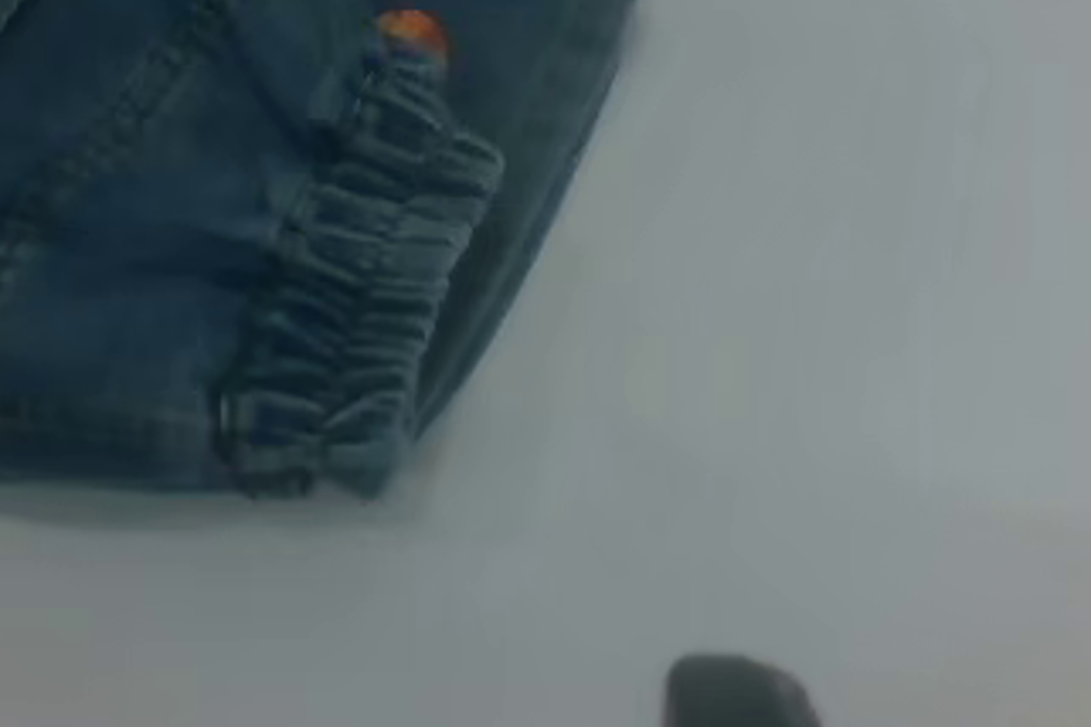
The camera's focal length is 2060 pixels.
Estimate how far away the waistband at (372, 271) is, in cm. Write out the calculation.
True span ≈ 4.4 cm
Edge pixels: (281, 236), (442, 299)
Span in pixels = sqrt((442 - 281)^2 + (299 - 236)^2) = 173 px
Distance from the camera = focal length * true span / span in pixels = 2060 * 4.4 / 173 = 52.4 cm
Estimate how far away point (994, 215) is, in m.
0.536
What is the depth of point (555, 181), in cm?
54.9
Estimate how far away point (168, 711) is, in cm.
46.7
